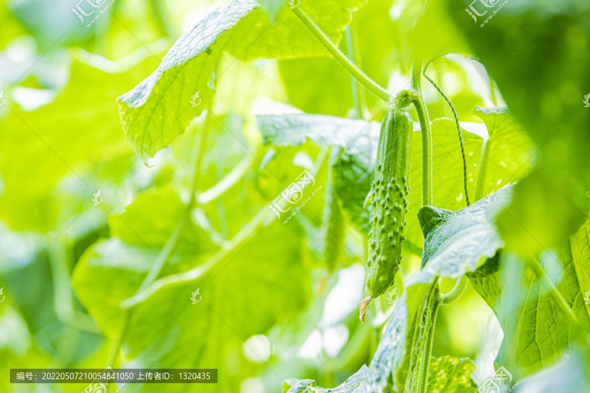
The cucumber at <389, 201>: how wide? Give it in centimeters. -> Something like 2.3 cm.
